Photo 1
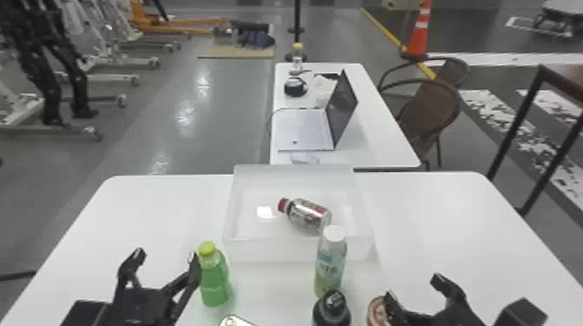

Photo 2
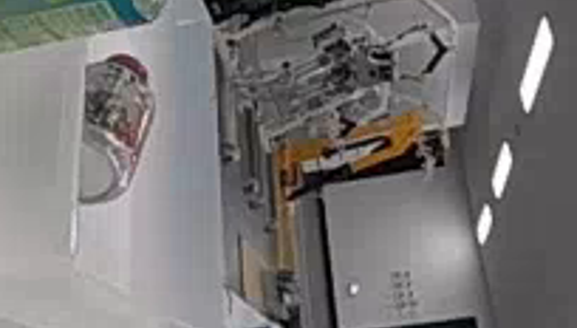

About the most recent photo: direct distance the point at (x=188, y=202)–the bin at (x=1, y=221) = 0.29 meters.
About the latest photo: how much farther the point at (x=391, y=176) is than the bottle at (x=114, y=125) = 8.01 meters.
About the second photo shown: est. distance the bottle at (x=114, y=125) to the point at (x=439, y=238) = 8.02 meters.
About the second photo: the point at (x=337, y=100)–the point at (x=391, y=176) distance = 3.35 meters.
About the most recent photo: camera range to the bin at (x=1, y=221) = 0.28 meters.
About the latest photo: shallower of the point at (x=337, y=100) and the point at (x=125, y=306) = The point at (x=125, y=306).
